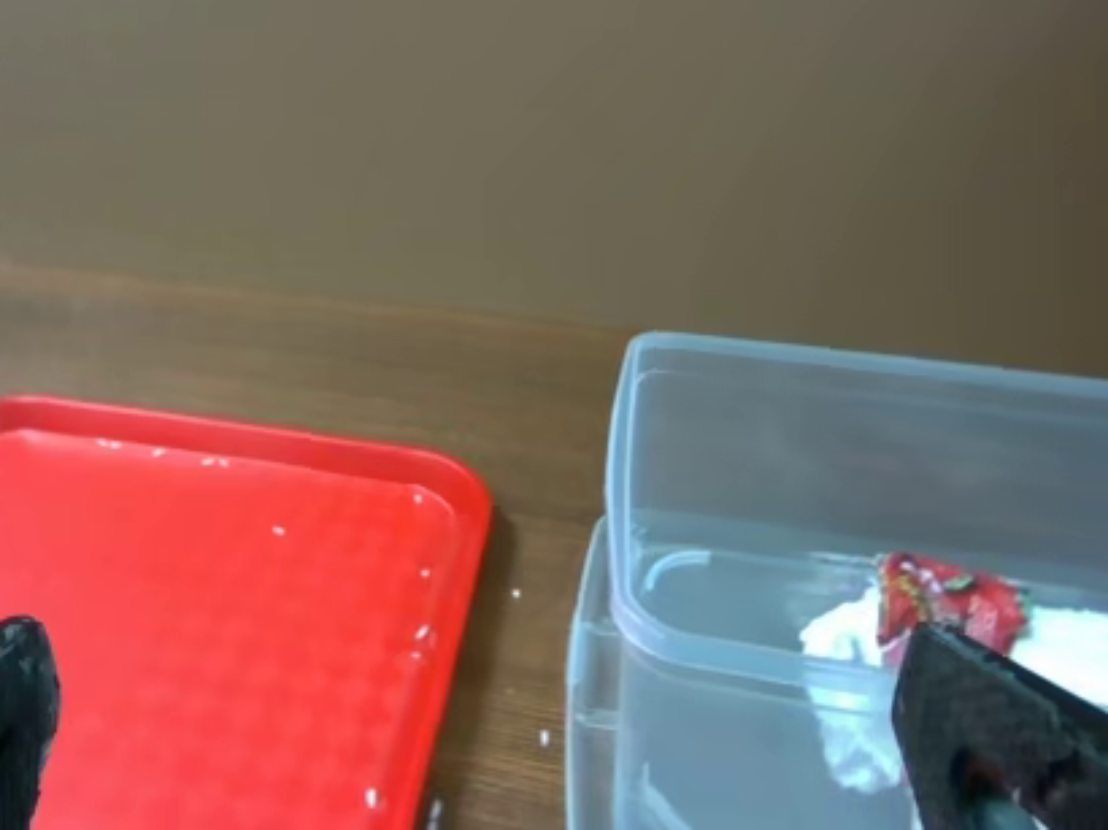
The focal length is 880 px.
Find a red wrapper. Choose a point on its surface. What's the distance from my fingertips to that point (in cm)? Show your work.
Where the fingertips would meet: pixel (474, 662), depth ≈ 9.5 cm
Red wrapper: pixel (944, 596), depth ≈ 34.0 cm
Forward = object depth - fingertip depth = 34.0 - 9.5 = 24.5 cm
Right of the fingertips ≈ 18.3 cm
Down from the fingertips ≈ 6.5 cm
Straight-line distance = √(forward² + right² + down²) = √(24.5² + 18.3² + 6.5²) = 31.3 cm
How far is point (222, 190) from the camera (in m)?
0.637
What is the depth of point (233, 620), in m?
0.354
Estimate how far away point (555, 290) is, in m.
0.625
